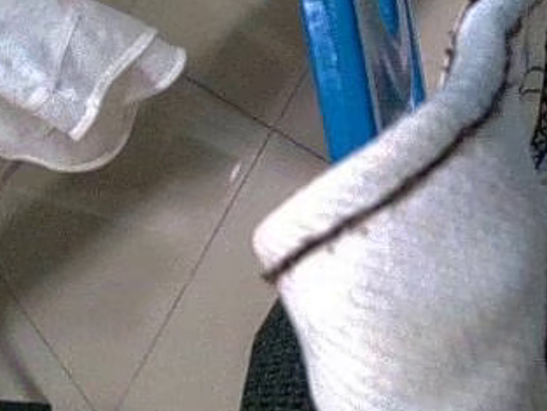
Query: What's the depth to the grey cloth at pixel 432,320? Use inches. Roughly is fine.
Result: Around 2 in.
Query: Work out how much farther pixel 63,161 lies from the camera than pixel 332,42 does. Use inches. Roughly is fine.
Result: Around 22 in.
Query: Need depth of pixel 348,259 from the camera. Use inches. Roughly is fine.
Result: Around 2 in.
